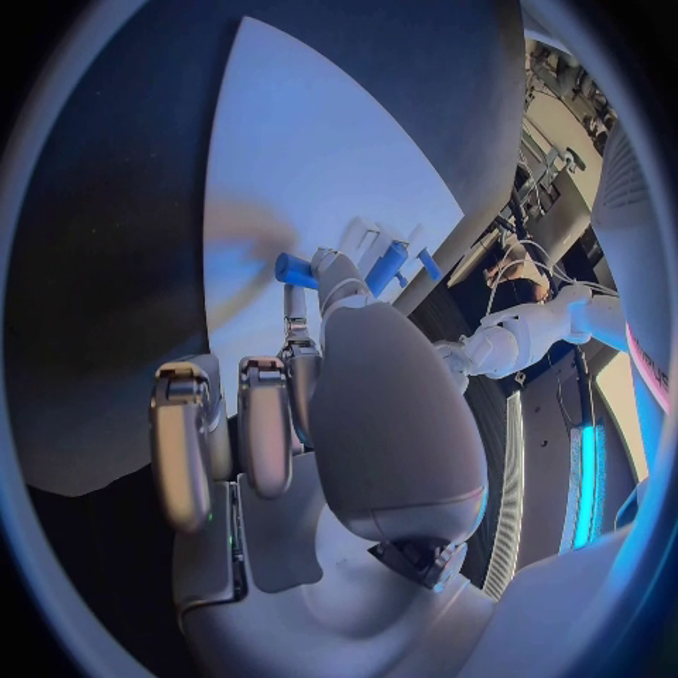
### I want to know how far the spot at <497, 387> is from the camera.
~178.3 cm

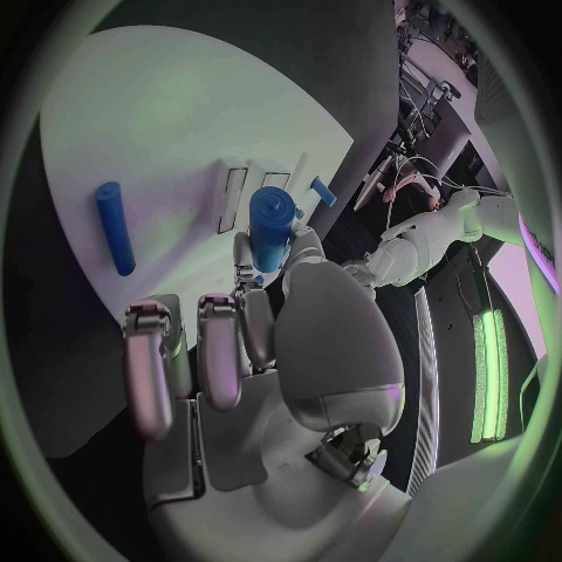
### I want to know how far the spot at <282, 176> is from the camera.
~13.9 cm

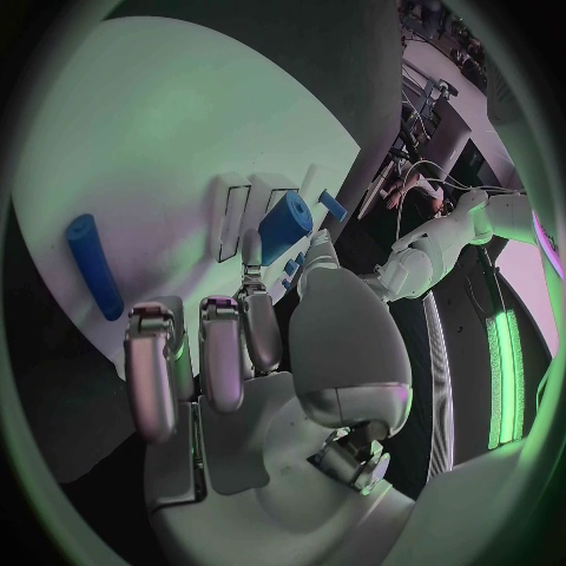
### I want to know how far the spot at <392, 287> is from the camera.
~26.2 cm

